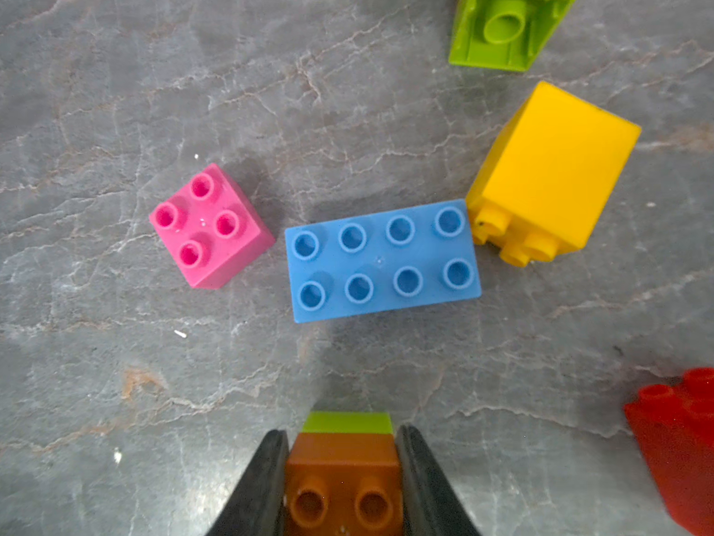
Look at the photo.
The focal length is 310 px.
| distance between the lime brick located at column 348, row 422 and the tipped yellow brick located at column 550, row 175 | 4 inches. |
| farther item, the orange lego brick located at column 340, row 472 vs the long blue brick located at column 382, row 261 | The long blue brick. |
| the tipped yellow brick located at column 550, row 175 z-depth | 4 inches. |
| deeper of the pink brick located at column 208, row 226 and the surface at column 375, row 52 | The surface at column 375, row 52. |
